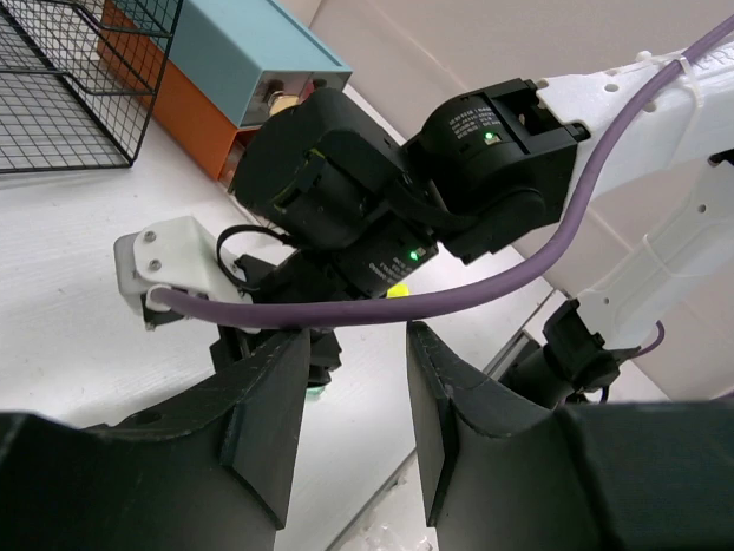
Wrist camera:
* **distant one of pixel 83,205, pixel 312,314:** Pixel 83,205.
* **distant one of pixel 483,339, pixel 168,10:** Pixel 483,339.
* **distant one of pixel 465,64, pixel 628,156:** Pixel 465,64.
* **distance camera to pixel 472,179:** 221 millimetres.
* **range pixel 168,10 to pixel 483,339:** 519 millimetres.
